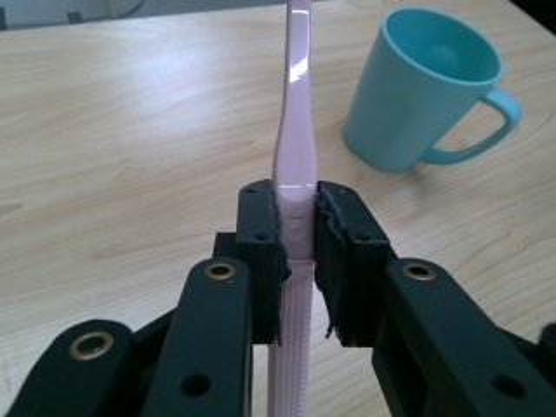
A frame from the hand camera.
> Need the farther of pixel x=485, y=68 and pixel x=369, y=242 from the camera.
pixel x=485, y=68
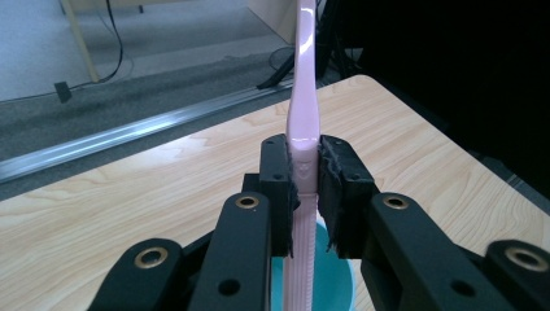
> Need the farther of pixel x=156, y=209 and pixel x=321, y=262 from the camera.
pixel x=156, y=209
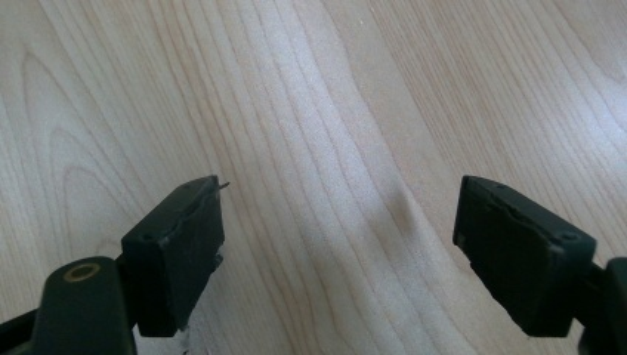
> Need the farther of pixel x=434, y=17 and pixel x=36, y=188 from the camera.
pixel x=434, y=17
